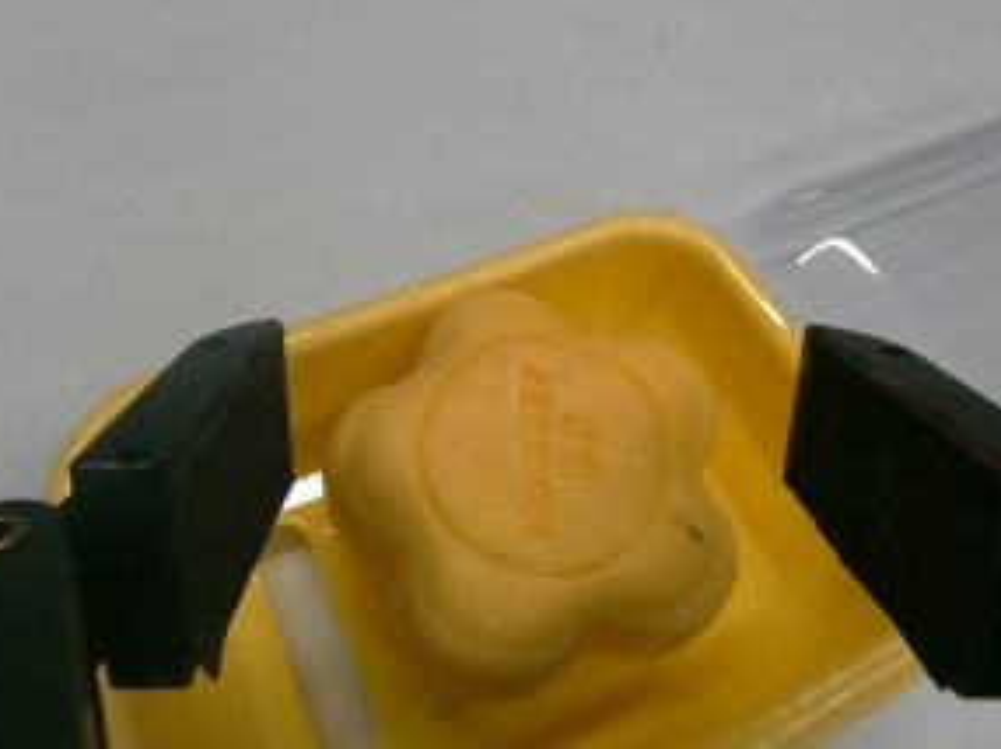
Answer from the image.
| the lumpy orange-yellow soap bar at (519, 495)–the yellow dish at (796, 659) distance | 5.3 cm |
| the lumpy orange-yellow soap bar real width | 6.0 cm |
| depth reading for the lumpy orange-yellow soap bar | 10.8 cm |
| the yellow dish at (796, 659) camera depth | 11.8 cm |
